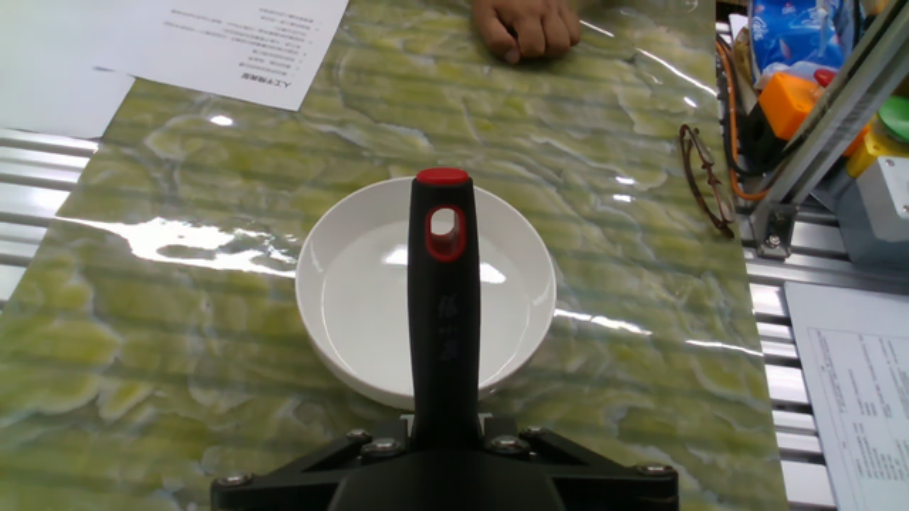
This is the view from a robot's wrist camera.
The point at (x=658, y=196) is 0.0 in above the table.
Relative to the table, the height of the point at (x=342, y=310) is 1.5 in.
